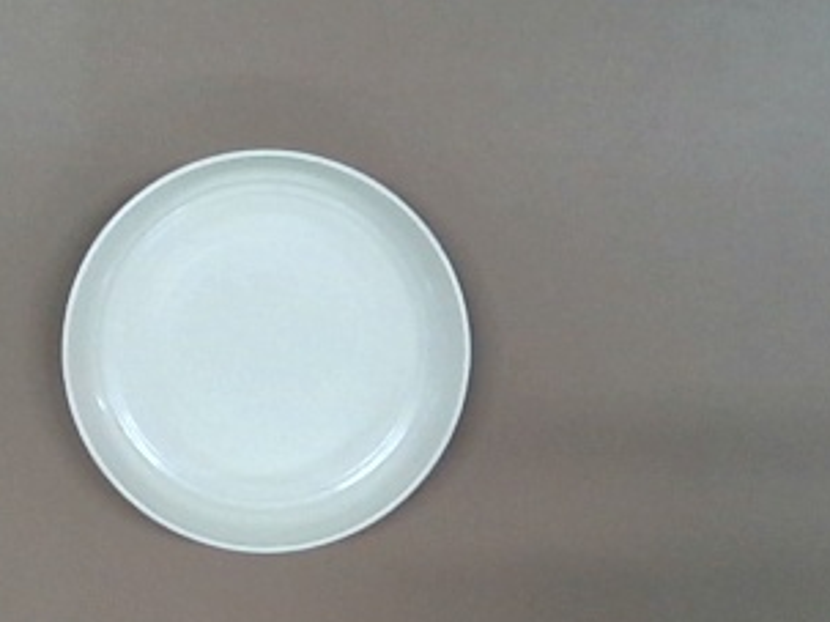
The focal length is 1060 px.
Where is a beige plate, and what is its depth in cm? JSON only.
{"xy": [267, 349], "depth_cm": 53.7}
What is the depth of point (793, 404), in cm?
54.6
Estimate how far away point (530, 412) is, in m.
0.548
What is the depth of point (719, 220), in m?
0.524
